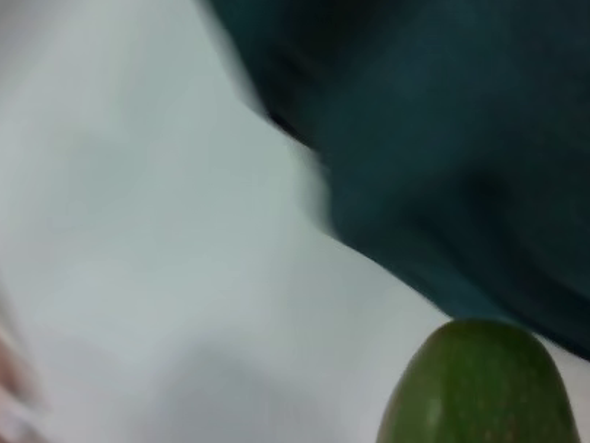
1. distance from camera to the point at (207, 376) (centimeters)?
~45.1 cm
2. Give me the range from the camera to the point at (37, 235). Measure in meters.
~0.593 m
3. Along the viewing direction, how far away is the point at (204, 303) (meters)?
~0.472 m
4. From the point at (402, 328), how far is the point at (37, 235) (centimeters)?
~30.8 cm
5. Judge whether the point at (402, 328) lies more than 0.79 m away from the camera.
nope
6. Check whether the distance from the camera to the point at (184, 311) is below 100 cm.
yep
